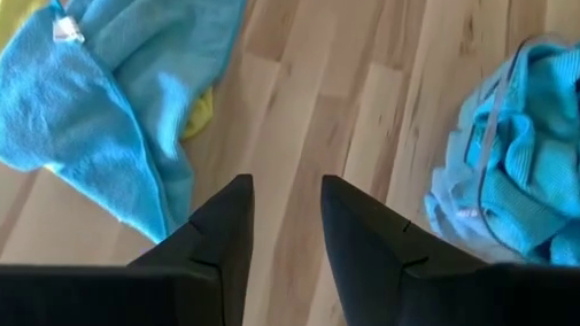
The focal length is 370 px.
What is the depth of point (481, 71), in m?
0.39
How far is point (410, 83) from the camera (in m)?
0.38
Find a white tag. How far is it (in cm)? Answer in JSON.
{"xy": [67, 32], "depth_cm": 31.5}
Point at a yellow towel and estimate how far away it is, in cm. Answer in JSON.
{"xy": [18, 1], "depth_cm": 34.5}
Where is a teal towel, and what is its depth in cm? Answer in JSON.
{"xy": [95, 95], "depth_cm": 31.1}
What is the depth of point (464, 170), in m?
0.30
